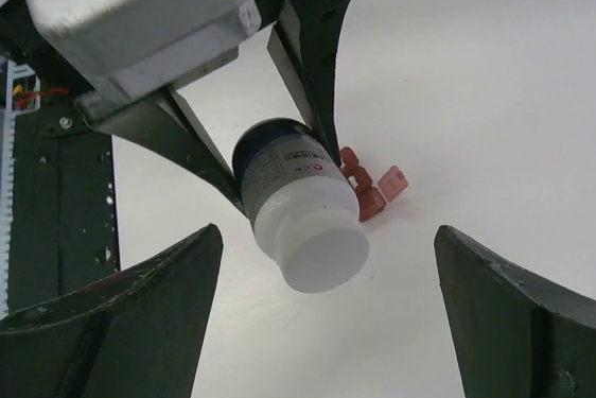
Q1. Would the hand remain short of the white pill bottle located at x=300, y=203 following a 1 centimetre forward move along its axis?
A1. yes

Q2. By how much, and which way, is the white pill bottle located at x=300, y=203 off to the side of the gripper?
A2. left 1.2 centimetres

